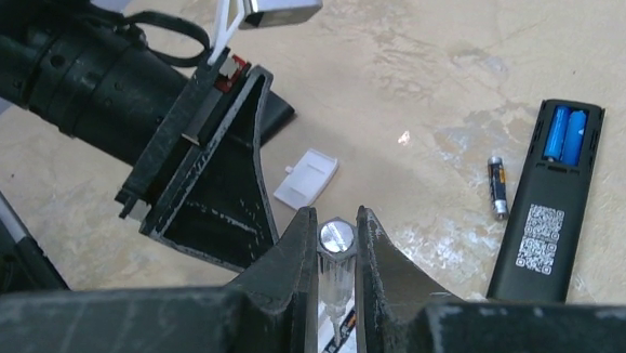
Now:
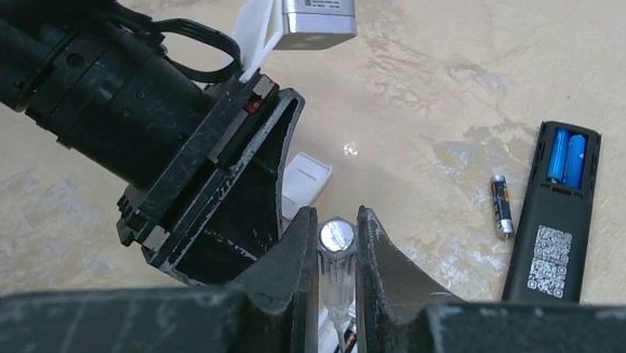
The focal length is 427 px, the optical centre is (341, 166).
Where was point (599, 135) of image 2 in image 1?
[602, 110]
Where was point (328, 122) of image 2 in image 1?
[336, 119]
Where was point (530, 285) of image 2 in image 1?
[518, 263]
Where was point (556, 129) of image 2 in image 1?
[555, 107]
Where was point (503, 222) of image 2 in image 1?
[497, 203]
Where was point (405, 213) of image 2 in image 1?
[405, 200]
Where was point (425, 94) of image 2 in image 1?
[428, 83]
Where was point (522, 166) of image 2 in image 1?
[522, 146]
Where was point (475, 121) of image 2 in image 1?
[476, 106]
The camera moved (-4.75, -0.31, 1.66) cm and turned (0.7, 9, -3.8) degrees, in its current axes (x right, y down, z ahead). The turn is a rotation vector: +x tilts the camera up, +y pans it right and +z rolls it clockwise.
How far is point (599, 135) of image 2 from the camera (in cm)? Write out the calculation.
In image 1: (602, 110)
Lens distortion: small
Corrected for the turn = (602, 110) rotated by (-0.7, -9, 3.8) degrees = (520, 133)
Shift in x = 520 - 599 = -79 px
Pixels from centre = 520 - 341 = 179 px
Depth = (focal length · move right - pixels from centre · move ahead) / shift = (427 · (-4.75) - 179 · 1.66) / (-79) = (-2028.25 - 297.14) / (-79) = -2325.39 / (-79) = 29.4 cm
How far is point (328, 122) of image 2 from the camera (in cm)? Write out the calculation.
In image 1: (336, 119)
Lens distortion: small
Corrected for the turn = (336, 119) rotated by (-0.7, -9, 3.8) degrees = (271, 121)
Shift in x = 271 - 328 = -57 px
Pixels from centre = 271 - 341 = -70 px
Depth = (focal length · move right - pixels from centre · move ahead) / shift = (427 · (-4.75) - (-70) · 1.66) / (-57) = (-2028.25 - (-116.2)) / (-57) = -1912.05 / (-57) = 33.5 cm
